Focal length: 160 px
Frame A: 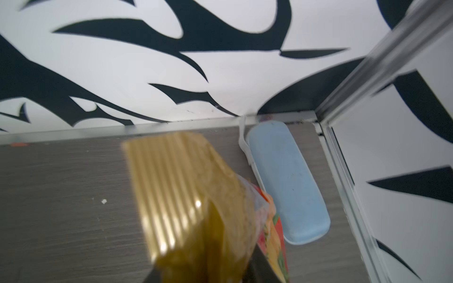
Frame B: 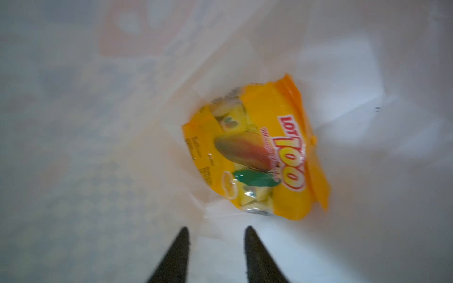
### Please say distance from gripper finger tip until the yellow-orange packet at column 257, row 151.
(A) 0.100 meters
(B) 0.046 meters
A

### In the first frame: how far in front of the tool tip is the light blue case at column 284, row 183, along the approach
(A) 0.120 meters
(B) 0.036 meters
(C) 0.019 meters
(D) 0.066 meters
A

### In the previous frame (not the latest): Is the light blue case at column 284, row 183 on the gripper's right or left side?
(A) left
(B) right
B

